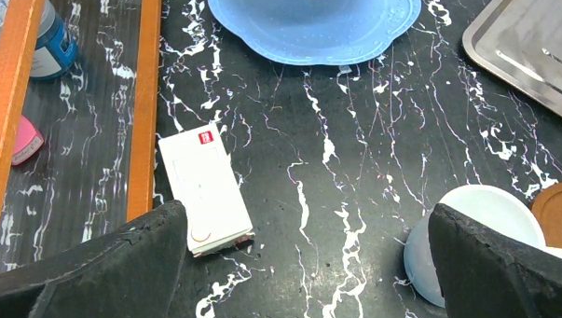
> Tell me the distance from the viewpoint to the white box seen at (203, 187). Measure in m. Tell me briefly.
About 0.359 metres from the camera.
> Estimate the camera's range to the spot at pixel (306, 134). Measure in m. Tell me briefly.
Roughly 0.422 metres.
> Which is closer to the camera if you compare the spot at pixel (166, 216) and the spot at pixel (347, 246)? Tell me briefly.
I'd say the spot at pixel (166, 216).
